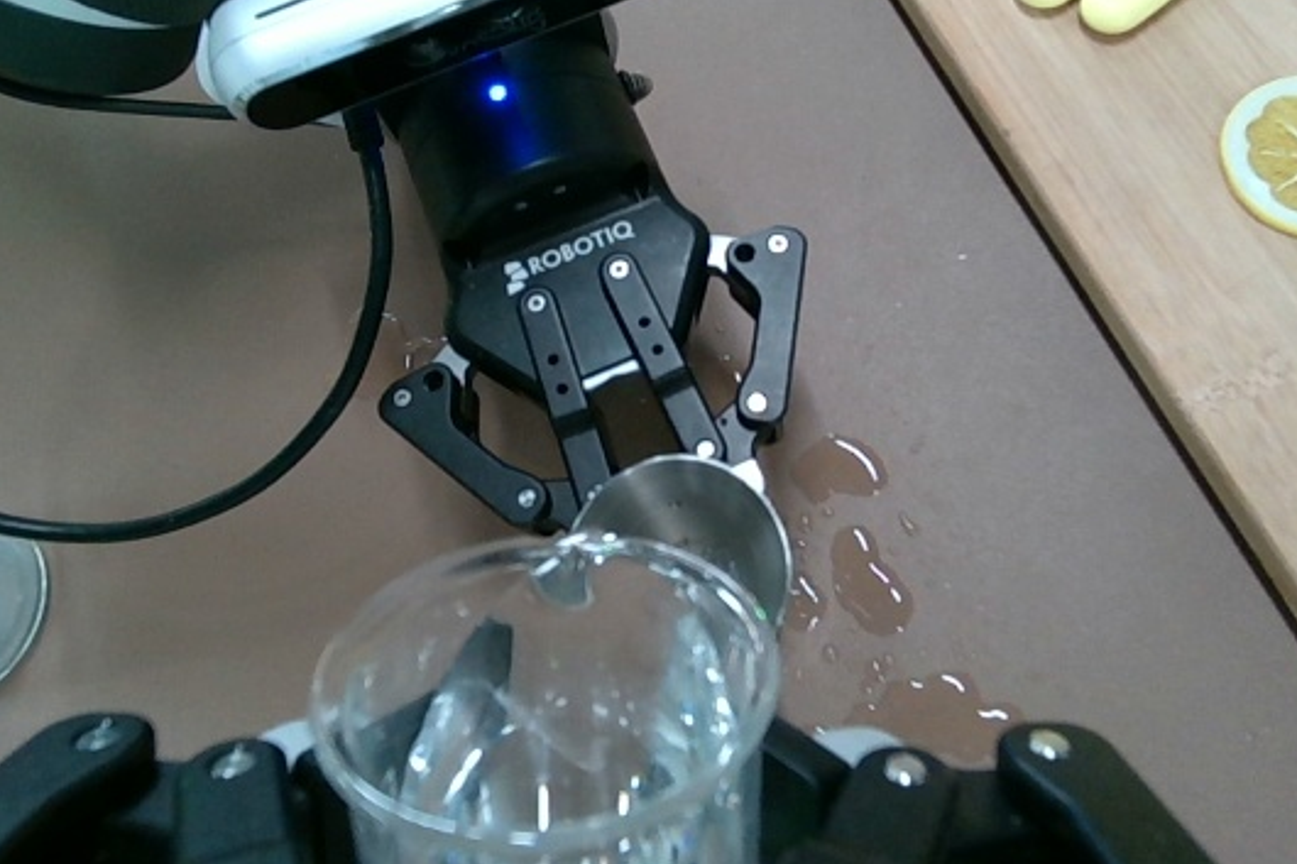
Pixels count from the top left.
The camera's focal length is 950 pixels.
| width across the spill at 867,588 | 0.019 meters |
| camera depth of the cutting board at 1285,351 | 0.288 meters |
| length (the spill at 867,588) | 0.034 meters |
